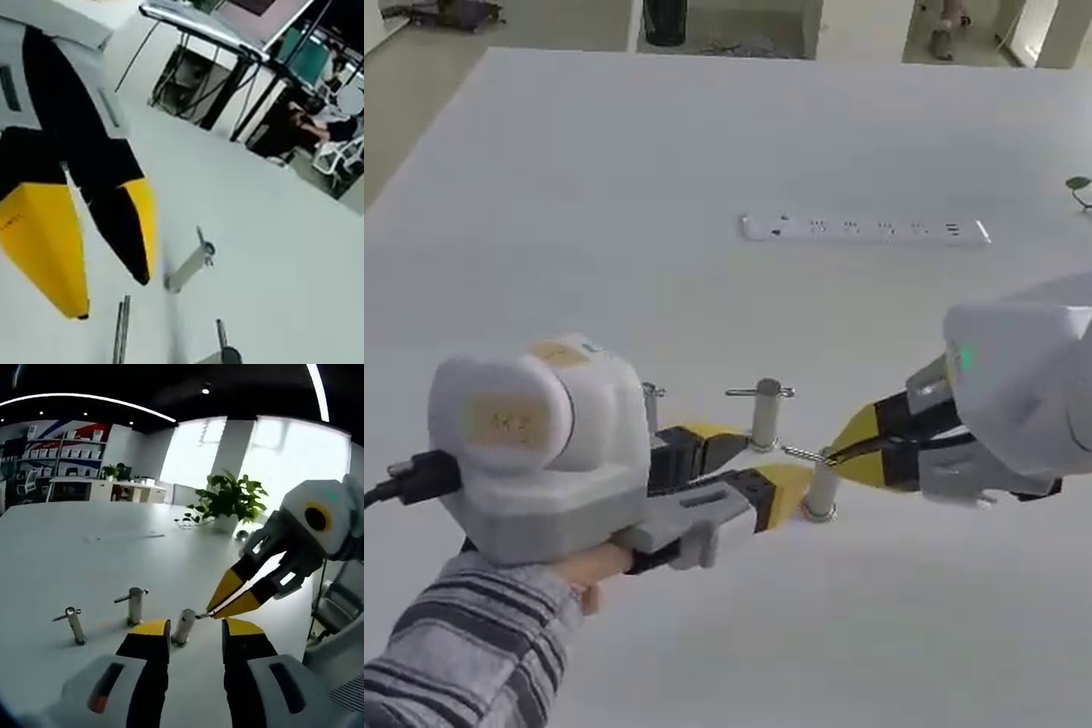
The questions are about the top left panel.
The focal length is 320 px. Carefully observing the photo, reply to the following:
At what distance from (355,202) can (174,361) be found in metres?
3.438

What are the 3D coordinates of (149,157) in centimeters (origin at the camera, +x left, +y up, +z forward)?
(4.2, 3.3, 42.4)

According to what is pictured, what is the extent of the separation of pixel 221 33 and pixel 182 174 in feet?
0.960

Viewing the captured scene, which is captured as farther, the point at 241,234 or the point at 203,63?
the point at 203,63

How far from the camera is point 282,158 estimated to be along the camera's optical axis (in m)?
2.536

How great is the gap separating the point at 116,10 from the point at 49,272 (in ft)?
0.416

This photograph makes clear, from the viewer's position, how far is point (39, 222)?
0.293ft

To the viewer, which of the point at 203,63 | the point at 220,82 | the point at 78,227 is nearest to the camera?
the point at 78,227

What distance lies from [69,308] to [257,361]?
25.1 centimetres

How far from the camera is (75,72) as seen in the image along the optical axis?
144mm

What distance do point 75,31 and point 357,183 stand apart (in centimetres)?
362.2

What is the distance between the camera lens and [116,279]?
255 millimetres

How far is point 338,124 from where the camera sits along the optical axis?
230.5cm

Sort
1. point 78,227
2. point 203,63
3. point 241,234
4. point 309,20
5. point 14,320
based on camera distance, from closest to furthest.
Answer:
point 78,227 < point 14,320 < point 241,234 < point 309,20 < point 203,63

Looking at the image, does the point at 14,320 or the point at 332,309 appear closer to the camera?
the point at 14,320

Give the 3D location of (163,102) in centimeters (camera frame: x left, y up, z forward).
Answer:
(13.0, 66.6, 259.1)

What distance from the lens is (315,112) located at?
7.826ft

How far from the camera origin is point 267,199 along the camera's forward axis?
525mm

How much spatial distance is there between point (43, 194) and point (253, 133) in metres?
2.358

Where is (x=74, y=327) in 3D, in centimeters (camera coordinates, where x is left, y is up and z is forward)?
(7.6, -10.6, 20.2)

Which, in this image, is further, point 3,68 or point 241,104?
point 241,104

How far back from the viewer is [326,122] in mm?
2297

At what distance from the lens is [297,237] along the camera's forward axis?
1.614ft
